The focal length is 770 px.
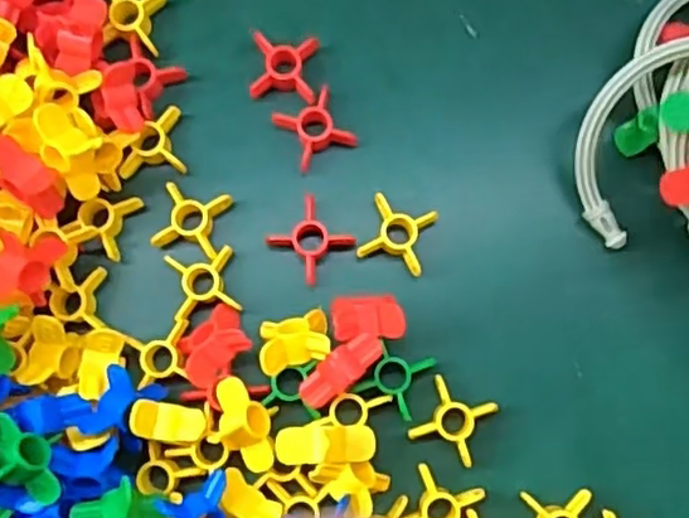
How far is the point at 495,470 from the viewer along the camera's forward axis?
47.6cm

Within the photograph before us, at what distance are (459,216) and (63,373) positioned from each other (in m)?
0.26

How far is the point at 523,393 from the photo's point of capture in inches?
19.04

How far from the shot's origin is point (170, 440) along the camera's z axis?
0.45m

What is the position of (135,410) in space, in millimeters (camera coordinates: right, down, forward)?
(-118, 85, 433)

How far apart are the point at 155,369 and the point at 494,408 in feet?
0.68

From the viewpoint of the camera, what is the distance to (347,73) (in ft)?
1.67

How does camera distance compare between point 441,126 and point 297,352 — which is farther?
point 441,126

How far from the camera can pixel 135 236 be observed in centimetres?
50.0

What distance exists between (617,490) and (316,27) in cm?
35.1

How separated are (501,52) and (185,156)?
21.8 centimetres

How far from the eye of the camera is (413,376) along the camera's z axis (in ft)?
1.56

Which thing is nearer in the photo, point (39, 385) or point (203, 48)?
point (39, 385)

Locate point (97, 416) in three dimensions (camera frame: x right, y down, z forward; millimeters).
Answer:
(-141, 90, 436)

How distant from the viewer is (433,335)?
0.49m

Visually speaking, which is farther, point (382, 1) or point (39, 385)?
point (382, 1)

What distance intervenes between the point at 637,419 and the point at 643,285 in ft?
0.27

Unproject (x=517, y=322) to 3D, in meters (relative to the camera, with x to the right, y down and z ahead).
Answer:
(0.110, 0.040, 0.491)

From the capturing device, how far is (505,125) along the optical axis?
0.51 metres

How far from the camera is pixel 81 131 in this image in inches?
17.36

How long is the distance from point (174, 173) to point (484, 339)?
228 mm
